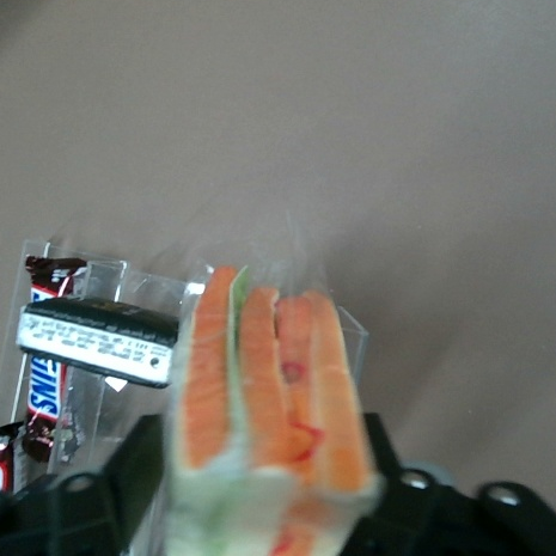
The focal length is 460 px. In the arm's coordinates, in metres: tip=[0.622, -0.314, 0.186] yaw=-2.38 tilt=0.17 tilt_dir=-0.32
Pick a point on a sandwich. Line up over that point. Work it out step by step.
Sandwich: pixel (269, 390)
Where the gripper would land: (263, 427)
Error right in the picture: about 0.006 m
Error up in the picture: about 0.019 m
Picture right, in the arm's axes = (cos(yaw), sin(yaw)) = (cos(-2.38), sin(-2.38)) = (-0.724, -0.690)
Picture up, in the arm's axes = (-sin(yaw), cos(yaw)) = (0.690, -0.724)
Move = error right * picture right + error up * picture up = 0.006 * (-0.724, -0.690) + 0.019 * (0.690, -0.724) = (0.009, -0.018) m
New position = tip + move = (0.622, -0.314) + (0.009, -0.018) = (0.631, -0.332) m
Length of the move = sqrt(0.009^2 + (-0.018)^2) = 0.02012 m
Lined up before the move (within 0.02 m)? 0.02012 >= 0.02, so no
